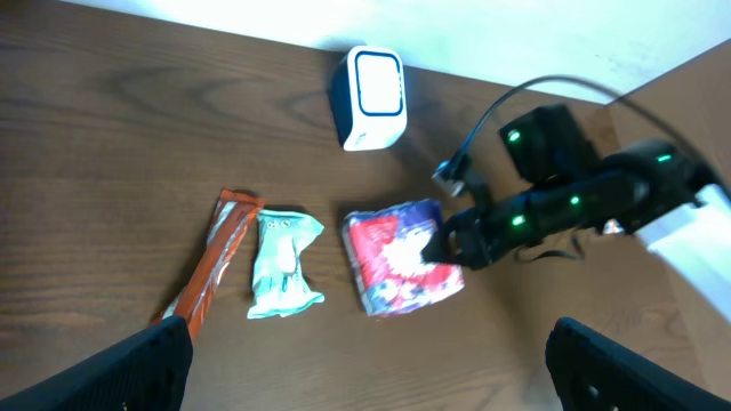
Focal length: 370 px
The forward distance from the fingertips along the gripper's pointing direction to the packet @ [290, 230] is 294 millimeters.
The off-center distance of the packet @ [290, 230] from the gripper centerline is 88 millimeters to the left.
For the fingers to line up with the bar wrapper @ [404, 283], the hand should shift 43 millimeters to the right.
